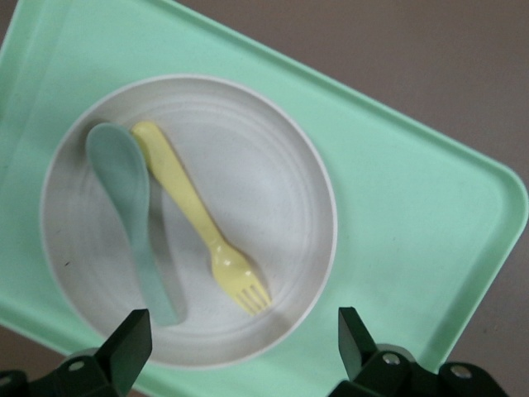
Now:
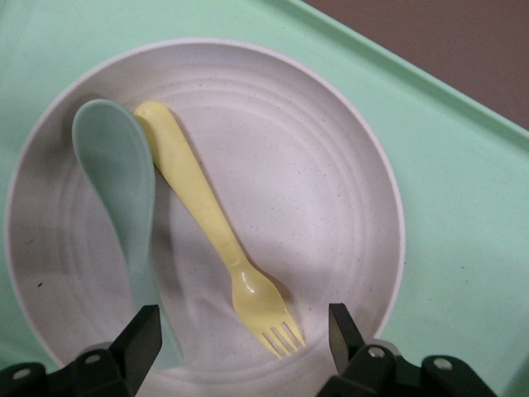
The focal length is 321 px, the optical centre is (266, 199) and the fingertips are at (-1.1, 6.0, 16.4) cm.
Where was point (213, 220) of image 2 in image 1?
[195, 209]
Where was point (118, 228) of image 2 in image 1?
[124, 222]
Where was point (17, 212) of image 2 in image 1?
[49, 209]
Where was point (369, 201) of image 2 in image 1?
[312, 189]
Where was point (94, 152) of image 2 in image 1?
[104, 164]
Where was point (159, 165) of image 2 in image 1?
[151, 169]
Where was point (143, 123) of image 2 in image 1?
[138, 139]
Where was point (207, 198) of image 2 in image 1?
[189, 193]
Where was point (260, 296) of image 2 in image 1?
[233, 266]
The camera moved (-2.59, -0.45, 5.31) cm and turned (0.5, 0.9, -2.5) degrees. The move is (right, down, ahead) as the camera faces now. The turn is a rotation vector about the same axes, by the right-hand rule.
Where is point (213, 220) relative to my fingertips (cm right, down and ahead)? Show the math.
Match in image 1: (195, 209)
Lens distortion: small
Corrected for the turn = (195, 209) rotated by (-0.5, -0.9, 2.5) degrees = (189, 209)
Shift in x = 189 - 213 = -24 px
Pixels from centre = 189 - 266 = -77 px
Depth = (focal length * move right - pixels from centre * move ahead) / shift = (321 * (-2.59) - (-77) * 5.31) / (-24) = (-831.39 - (-408.87)) / (-24) = -422.52 / (-24) = 17.6 cm
Right of the camera = (x - centre x) * depth / focal length = (213 - 266) * 17.6 / 321 = -2.9 cm
Down from the camera = (y - centre y) * depth / focal length = (220 - 199) * 17.6 / 321 = 1.2 cm
Offset = (right, down, depth) - fingertips = (-2.9, 1.2, 17.6) - (-1.1, 6.0, 16.4) = (-1.8, -4.8, 1.2) cm
Would the fingertips close on that exact spot? no
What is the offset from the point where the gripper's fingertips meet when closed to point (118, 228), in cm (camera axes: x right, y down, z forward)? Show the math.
Match in image 1: (124, 222)
Lens distortion: small
Corrected for the turn = (124, 222) rotated by (-0.5, -0.9, 2.5) degrees = (117, 219)
Shift in y = 219 - 228 = -9 px, too small to triangulate
Depth by eye ~ 16.4 cm
Right of the camera = (x - centre x) * depth / focal length = (118 - 266) * 16.4 / 321 = -7.6 cm
Down from the camera = (y - centre y) * depth / focal length = (228 - 199) * 16.4 / 321 = 1.5 cm
Offset = (right, down, depth) - fingertips = (-7.6, 1.5, 16.4) - (-1.1, 6.0, 16.4) = (-6.5, -4.5, 0.0) cm
Would the fingertips close on that exact spot? no
